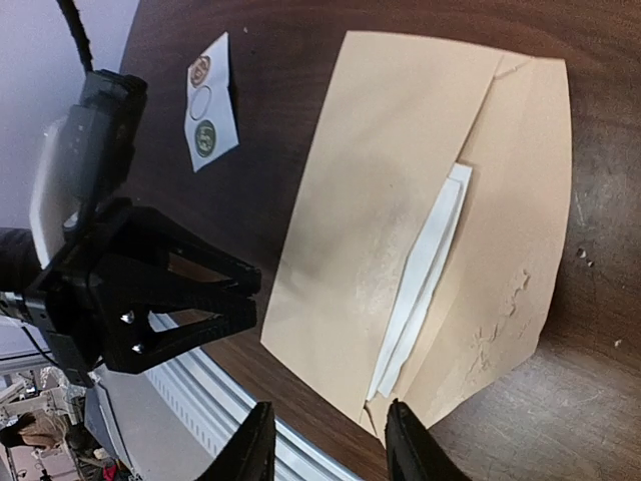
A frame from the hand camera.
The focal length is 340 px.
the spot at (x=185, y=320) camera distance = 31 cm
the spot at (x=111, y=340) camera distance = 14 cm
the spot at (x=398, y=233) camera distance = 17 cm
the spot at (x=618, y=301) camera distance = 11 cm
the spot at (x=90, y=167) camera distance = 11 cm
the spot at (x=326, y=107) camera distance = 19 cm
